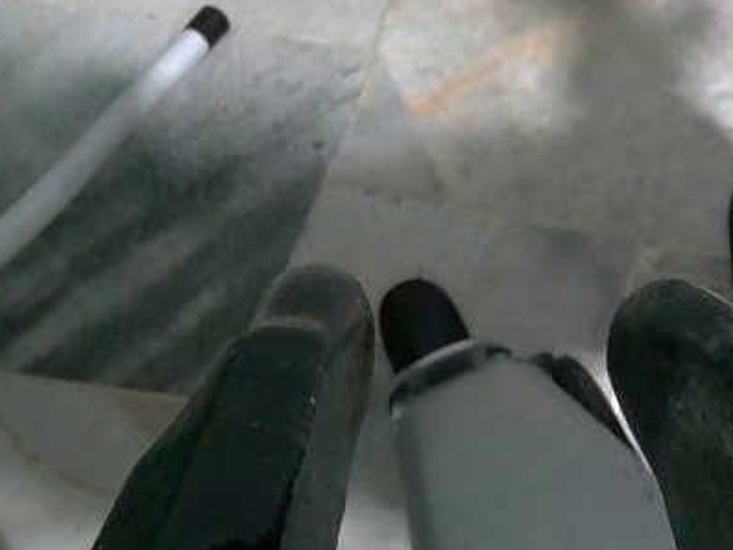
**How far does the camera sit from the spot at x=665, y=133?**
approximately 647 mm

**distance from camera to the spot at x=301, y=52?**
approximately 670 mm

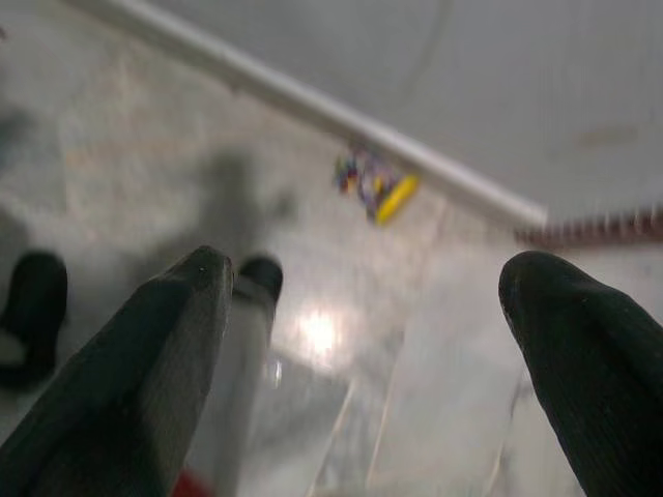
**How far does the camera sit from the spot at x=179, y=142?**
approximately 671 mm

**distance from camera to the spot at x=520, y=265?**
approximately 96 mm

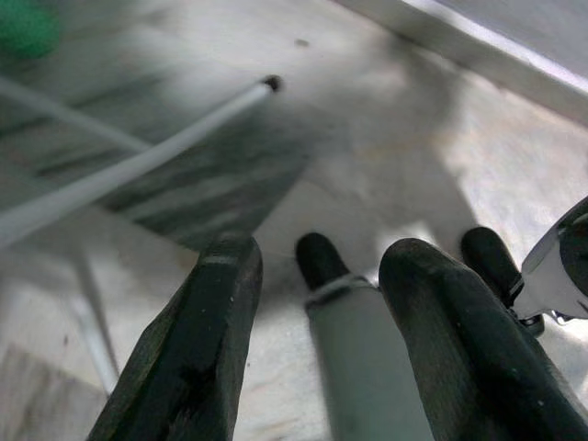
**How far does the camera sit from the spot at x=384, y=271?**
approximately 104 mm

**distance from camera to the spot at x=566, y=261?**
approximately 322 mm

